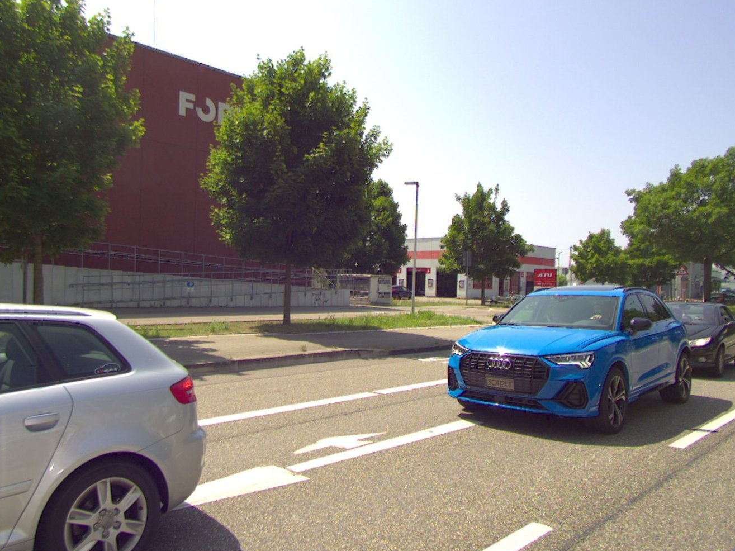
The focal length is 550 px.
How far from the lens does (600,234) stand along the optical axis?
194 ft

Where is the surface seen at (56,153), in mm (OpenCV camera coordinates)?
(-6793, -2572, 11401)

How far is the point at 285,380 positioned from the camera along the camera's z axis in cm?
924

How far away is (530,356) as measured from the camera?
248 inches

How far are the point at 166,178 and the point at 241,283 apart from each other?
625 cm

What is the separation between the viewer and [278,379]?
9.34 meters

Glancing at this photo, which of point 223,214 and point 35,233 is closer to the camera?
point 35,233

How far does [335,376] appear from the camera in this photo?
977 centimetres

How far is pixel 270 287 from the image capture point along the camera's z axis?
2934 centimetres

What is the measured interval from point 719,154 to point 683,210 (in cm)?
549

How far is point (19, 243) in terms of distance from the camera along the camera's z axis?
1156cm

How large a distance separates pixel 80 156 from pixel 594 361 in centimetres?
1073

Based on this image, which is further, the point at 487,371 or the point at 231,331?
the point at 231,331

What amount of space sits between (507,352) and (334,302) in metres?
24.6

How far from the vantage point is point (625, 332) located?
6849 millimetres

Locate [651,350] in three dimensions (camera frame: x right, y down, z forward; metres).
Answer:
(3.45, 0.89, 7.35)

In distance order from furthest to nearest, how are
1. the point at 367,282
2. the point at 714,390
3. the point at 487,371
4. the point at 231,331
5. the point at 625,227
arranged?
1. the point at 625,227
2. the point at 367,282
3. the point at 231,331
4. the point at 714,390
5. the point at 487,371

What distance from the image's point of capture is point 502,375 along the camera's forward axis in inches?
251

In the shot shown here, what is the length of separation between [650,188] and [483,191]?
11.2 meters

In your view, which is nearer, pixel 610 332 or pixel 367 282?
pixel 610 332

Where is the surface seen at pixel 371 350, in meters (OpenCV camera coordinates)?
(0.07, 1.72, 13.27)

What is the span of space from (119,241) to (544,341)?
2286cm

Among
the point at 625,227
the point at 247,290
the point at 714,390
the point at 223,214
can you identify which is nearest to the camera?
the point at 714,390
